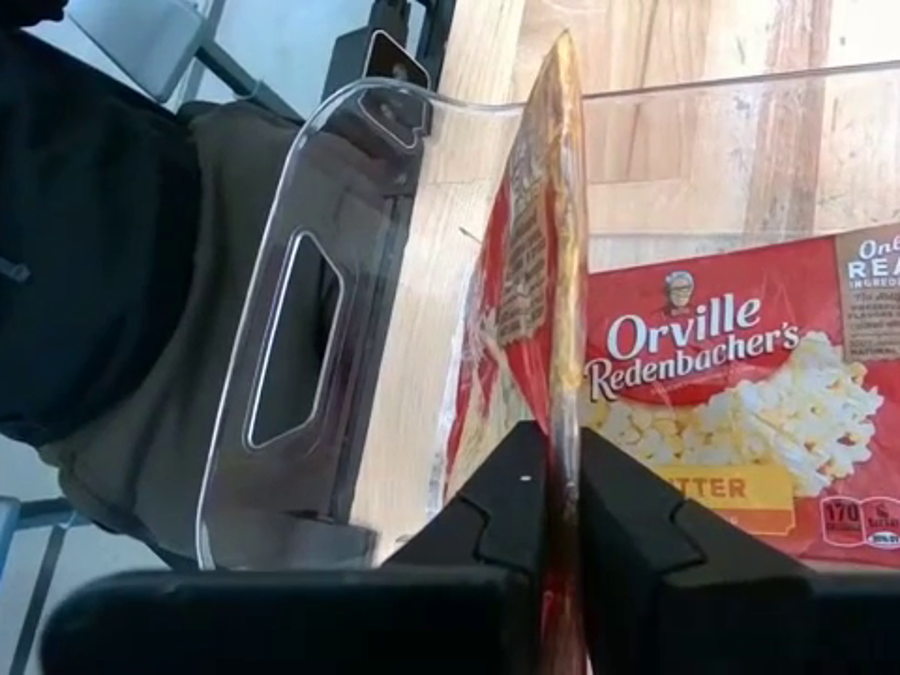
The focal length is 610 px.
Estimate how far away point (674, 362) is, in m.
0.208
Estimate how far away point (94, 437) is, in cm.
57.6
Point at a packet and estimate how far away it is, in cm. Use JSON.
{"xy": [795, 385], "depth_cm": 18.9}
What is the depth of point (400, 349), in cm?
30.0
